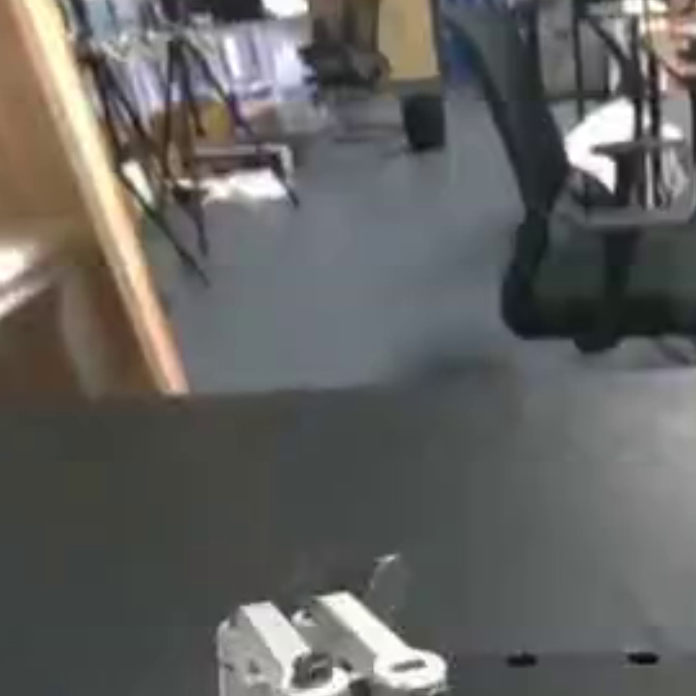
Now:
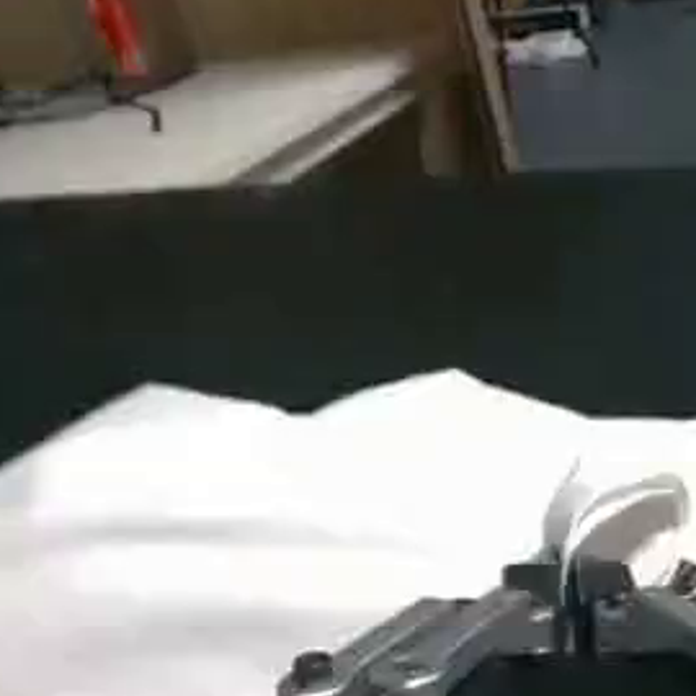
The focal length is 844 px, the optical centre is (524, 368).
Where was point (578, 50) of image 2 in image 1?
[278, 190]
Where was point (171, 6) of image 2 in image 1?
out of view
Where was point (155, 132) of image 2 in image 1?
out of view
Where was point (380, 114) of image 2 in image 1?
out of view
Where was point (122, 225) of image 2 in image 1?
out of view
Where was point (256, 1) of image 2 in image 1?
out of view
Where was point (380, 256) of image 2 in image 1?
out of view
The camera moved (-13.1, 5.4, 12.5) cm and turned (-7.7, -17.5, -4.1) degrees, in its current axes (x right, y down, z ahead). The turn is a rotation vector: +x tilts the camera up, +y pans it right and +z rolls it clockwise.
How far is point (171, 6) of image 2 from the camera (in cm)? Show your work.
Same point in image 1: out of view, so can't triangulate
Depth ~ 153.8 cm
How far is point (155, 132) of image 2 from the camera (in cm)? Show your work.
Same point in image 1: out of view, so can't triangulate
Depth ~ 104.4 cm
